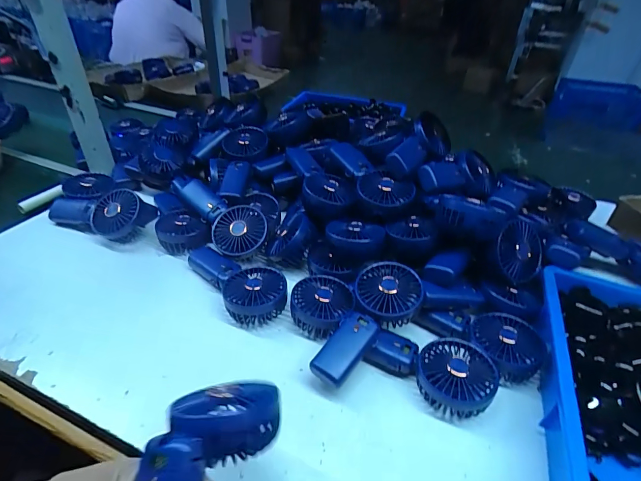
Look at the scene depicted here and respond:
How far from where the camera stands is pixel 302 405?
417 mm

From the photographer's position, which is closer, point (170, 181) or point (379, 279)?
point (379, 279)

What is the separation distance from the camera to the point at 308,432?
394mm

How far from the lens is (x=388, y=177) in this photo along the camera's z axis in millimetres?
565

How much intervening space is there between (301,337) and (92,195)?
481 millimetres

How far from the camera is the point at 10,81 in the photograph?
1648 mm

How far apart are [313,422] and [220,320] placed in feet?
0.624

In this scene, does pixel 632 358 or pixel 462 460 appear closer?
pixel 462 460

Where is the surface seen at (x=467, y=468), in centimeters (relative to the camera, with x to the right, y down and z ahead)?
(14.9, 23.0, 37.0)

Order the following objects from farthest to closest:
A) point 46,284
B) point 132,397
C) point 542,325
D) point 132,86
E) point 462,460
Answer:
point 132,86, point 46,284, point 542,325, point 132,397, point 462,460

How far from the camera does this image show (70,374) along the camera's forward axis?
0.437 meters

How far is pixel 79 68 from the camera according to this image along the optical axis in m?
0.682

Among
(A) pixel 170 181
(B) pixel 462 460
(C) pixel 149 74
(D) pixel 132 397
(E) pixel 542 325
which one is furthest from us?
(C) pixel 149 74

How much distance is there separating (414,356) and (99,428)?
1.160ft

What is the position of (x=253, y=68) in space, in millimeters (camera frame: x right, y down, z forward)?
(-334, -854, 1823)

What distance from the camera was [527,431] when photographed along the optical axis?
0.407m

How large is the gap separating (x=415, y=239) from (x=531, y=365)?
20.7 centimetres

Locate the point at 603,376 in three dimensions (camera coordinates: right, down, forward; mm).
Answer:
(330, 158, 426)

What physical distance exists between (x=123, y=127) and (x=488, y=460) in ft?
3.720

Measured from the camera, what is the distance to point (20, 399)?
1.430 feet

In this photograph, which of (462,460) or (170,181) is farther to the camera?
(170,181)

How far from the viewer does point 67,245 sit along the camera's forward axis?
0.629 m

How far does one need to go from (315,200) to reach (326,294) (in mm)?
157
